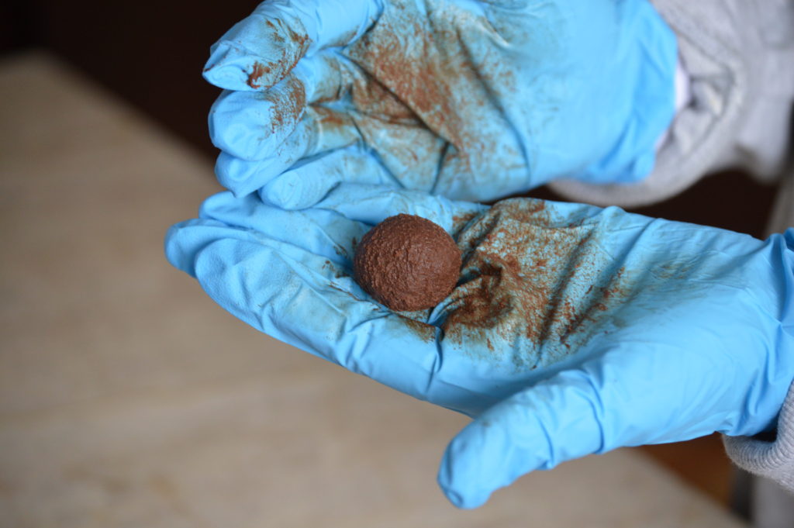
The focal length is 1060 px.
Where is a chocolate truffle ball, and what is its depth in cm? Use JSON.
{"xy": [407, 263], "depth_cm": 30.1}
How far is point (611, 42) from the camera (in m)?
0.364
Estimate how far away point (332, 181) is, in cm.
33.2
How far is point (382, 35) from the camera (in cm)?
33.2
